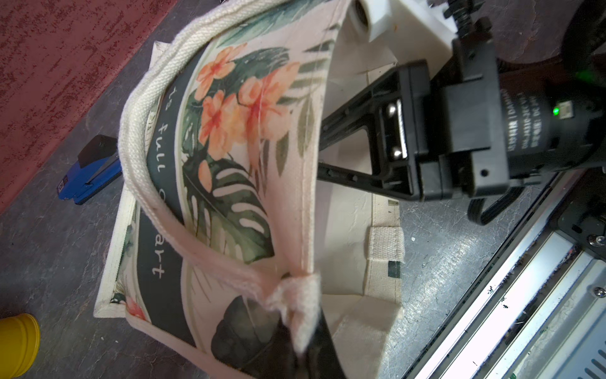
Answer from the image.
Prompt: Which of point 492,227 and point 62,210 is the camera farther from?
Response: Point 62,210

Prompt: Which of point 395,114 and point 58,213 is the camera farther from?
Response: Point 58,213

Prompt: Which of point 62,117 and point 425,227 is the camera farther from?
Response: Point 62,117

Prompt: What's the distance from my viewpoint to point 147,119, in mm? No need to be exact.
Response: 177 mm

